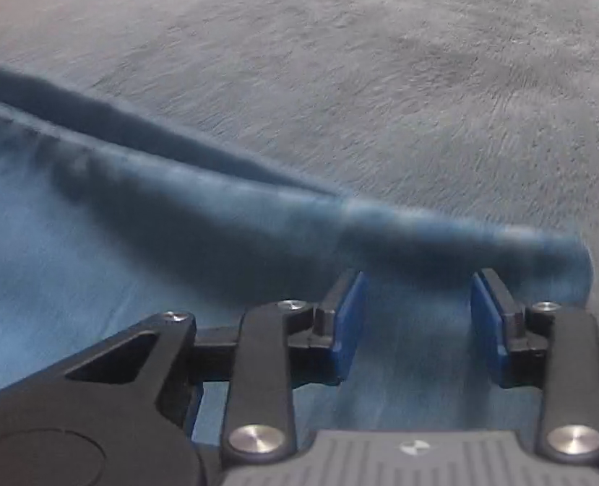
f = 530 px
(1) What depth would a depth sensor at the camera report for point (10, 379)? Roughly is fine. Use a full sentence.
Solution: Seen from the camera, point (10, 379) lies at a depth of 0.19 m.
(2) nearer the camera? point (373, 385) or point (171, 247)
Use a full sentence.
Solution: Between point (373, 385) and point (171, 247), the one closer to the camera is point (373, 385).
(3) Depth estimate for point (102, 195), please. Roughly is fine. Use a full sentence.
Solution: The range from the camera to point (102, 195) is 0.22 m.
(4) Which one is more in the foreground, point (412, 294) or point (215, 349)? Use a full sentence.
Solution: In the comparison between point (412, 294) and point (215, 349), the closer to the camera is point (215, 349).
